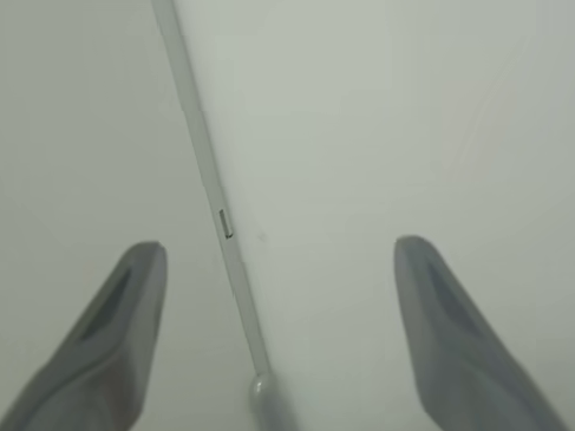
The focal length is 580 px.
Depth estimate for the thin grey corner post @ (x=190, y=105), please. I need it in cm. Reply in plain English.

The thin grey corner post @ (x=190, y=105) has a depth from the camera of 64.8 centimetres.

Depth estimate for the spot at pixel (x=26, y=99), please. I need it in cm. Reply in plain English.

The spot at pixel (x=26, y=99) has a depth from the camera of 49.7 centimetres.

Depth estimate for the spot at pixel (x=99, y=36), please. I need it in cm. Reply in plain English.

The spot at pixel (x=99, y=36) has a depth from the camera of 55.3 centimetres.

